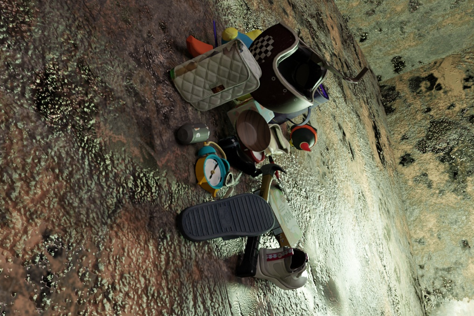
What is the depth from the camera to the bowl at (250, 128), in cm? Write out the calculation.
Edges: (252, 110), (253, 150)
Physical size parallel to the image plane ≈ 11.0 cm
Size in the image = √((253 − 252)² + (150 − 110)²) = 40 px
Focal length ≈ 430 px
Depth = focal length × physical size ÷ size in the image = 430 × 11.0 ÷ 40 = 118.2 cm
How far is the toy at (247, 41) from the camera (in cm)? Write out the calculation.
Edges: (249, 31), (236, 103)
Physical size parallel to the image plane ≈ 21.2 cm
Size in the image = √((249 − 236)² + (103 − 31)²) = 73 px
Depth = focal length × physical size ÷ size in the image = 430 × 21.2 ÷ 73 = 124.9 cm
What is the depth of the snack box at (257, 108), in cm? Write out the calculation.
Edges: (228, 117), (272, 111)
Physical size parallel to the image plane ≈ 12.9 cm
Size in the image = √((272 − 228)² + (117 − 111)²) = 44 px
Depth = focal length × physical size ÷ size in the image = 430 × 12.9 ÷ 44 = 126.1 cm
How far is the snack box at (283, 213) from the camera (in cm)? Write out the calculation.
Edges: (271, 184), (296, 244)
Physical size parallel to the image plane ≈ 18.9 cm
Size in the image = √((296 − 271)² + (244 − 184)²) = 65 px
Depth = focal length × physical size ÷ size in the image = 430 × 18.9 ÷ 65 = 125.0 cm
